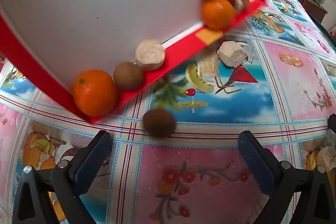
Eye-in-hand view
Question: teleop here, will the pale round cake at <150, 55> fit between the pads at 4.2 centimetres open? (Y/N)
Answer: Y.

Question: Guess how far the tray at <121, 23> is from the lens. (Unit: centimeters)
Answer: 9.8 centimetres.

Question: From the camera, how far is the pale round cake at <150, 55> (centimeters)?
Answer: 11.5 centimetres.

